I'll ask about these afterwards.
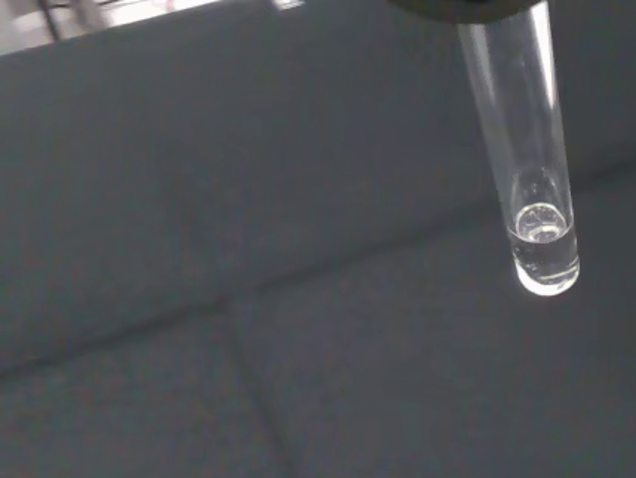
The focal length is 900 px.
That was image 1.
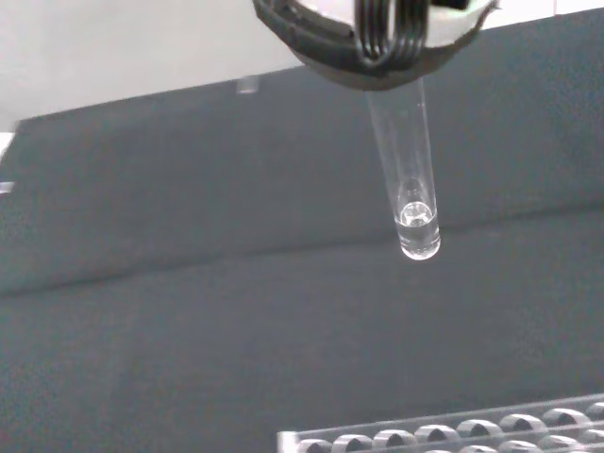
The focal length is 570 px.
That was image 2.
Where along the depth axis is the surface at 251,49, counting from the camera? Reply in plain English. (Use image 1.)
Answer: The surface at 251,49 sits about 746 millimeters away.
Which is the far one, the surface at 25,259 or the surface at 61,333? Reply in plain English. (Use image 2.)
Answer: Farther: the surface at 25,259
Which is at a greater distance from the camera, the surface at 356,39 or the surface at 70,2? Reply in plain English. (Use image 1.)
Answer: I'd go with the surface at 70,2.
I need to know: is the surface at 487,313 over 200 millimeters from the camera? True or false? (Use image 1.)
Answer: True.
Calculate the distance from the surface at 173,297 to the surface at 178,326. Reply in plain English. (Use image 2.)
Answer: It's about 35 millimeters.
